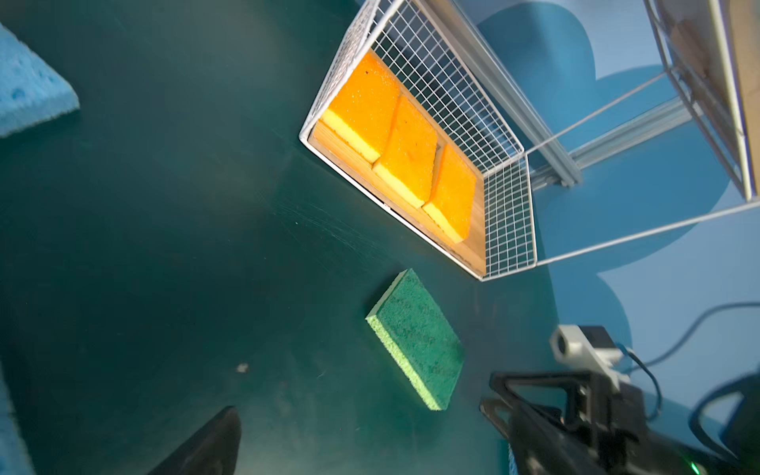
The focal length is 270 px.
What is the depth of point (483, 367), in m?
0.331
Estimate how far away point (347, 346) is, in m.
0.220
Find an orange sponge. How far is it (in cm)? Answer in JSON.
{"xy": [449, 205], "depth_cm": 31.5}
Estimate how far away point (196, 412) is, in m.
0.150
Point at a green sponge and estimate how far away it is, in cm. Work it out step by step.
Pixel: (410, 325)
Edge pixels: (386, 290), (454, 387)
Apparent span = sqrt((454 - 386)**2 + (387 - 290)**2) = 118 px
Actual span ~ 11.6 cm
Distance = focal length * actual span / apparent span = 270 * 11.6 / 118 = 26.5 cm
